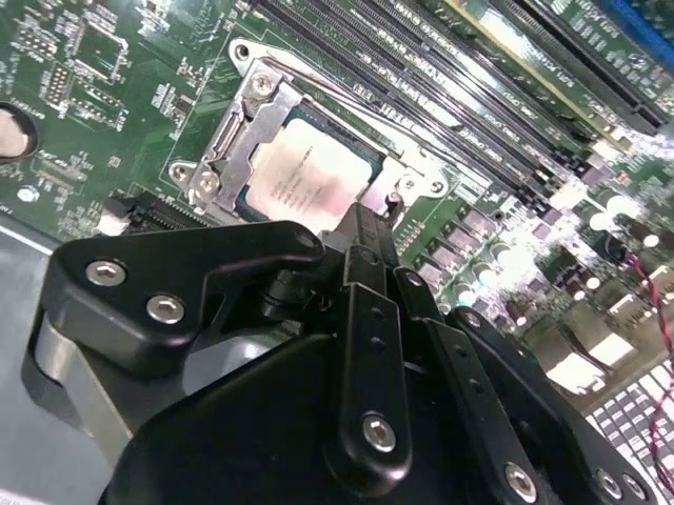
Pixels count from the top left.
the socketed cpu near [313, 177] ↔ point [461, 247] distance: 74 mm
point [70, 372] ↔ point [595, 28] distance: 192 mm
point [522, 238] ↔ point [125, 267] distance: 171 mm
point [54, 265] ↔ point [141, 174] distance: 121 mm
